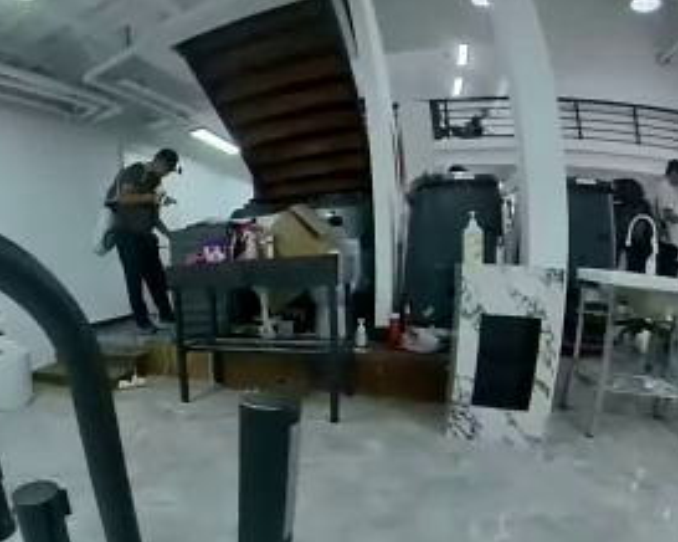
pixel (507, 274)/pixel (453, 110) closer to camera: pixel (507, 274)
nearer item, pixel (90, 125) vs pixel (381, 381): pixel (381, 381)
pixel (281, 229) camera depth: 241 cm
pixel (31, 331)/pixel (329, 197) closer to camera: pixel (31, 331)
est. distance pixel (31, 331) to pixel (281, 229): 235 cm
